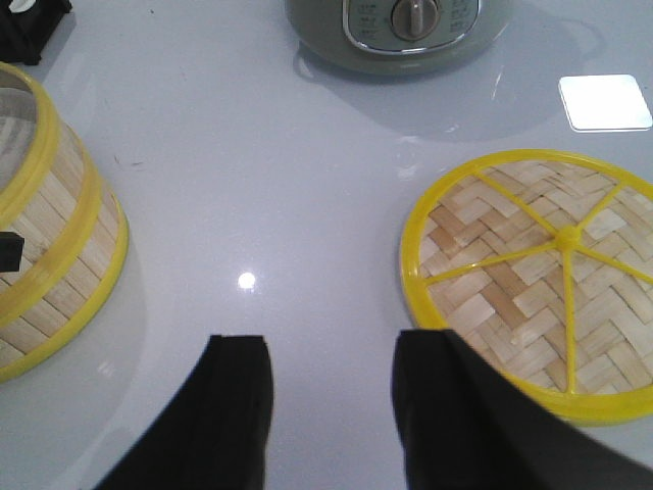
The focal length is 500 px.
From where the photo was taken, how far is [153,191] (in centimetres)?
46.2

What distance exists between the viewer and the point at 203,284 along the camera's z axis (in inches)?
15.77

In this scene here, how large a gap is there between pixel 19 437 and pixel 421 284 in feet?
0.967

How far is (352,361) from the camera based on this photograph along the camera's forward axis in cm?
35.3

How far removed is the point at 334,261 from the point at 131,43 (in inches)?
15.65

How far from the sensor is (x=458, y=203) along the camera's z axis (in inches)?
15.50

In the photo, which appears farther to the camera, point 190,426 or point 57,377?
point 57,377

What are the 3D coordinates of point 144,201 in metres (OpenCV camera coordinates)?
(-0.162, -0.029, 0.457)

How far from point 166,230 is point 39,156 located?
0.434 ft

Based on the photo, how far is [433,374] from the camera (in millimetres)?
92

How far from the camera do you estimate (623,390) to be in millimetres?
307

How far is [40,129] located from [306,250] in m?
0.205

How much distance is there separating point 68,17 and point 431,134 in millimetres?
494

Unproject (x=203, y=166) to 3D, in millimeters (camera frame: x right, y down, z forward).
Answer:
(-113, -63, 475)

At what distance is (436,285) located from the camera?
355mm

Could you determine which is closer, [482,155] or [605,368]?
[605,368]

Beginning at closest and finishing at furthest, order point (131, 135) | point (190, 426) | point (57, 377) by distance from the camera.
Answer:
point (190, 426) < point (57, 377) < point (131, 135)

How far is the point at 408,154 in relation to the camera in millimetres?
463

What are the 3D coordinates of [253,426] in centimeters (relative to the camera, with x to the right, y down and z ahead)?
(-1.1, 3.0, 7.8)

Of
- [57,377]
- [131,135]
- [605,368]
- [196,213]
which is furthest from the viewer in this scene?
[131,135]

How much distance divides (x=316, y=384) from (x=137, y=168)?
0.899 feet

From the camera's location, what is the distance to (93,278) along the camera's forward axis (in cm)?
38.2

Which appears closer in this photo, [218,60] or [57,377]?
[57,377]
